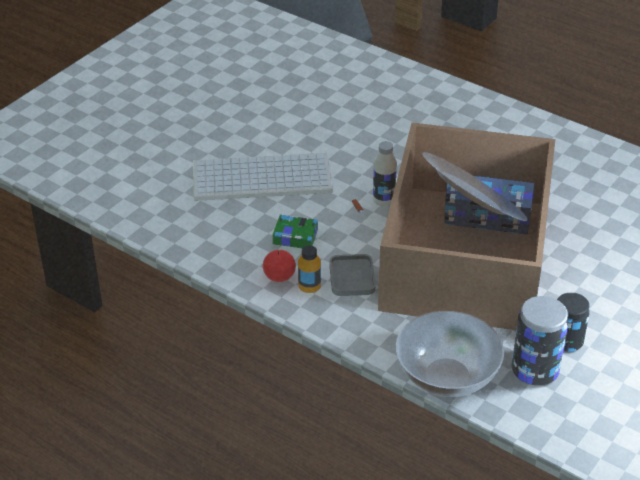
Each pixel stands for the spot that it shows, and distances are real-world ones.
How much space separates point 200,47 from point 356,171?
0.634m

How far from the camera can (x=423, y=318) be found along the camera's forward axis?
2.399 m

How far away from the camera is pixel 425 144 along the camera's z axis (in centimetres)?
270.9

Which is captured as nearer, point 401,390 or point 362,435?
point 401,390

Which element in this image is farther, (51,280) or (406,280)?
(51,280)

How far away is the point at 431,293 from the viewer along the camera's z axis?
96.49 inches

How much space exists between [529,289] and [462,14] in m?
2.816

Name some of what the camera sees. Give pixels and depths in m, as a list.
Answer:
- tray [352, 275]: 2.583 m

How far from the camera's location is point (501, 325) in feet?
8.098

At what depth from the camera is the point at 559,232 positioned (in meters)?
2.686

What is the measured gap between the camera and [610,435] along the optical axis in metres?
2.271

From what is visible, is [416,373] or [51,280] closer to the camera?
[416,373]

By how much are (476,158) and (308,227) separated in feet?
1.265

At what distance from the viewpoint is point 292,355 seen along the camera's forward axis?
146.04 inches

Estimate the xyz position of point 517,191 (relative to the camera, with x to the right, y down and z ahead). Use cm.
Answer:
(40.3, -9.9, 261.9)

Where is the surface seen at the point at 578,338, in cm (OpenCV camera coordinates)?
(48.3, 18.4, 239.9)

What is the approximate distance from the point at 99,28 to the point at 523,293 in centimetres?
307.1

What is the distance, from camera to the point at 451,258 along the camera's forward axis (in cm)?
238.3
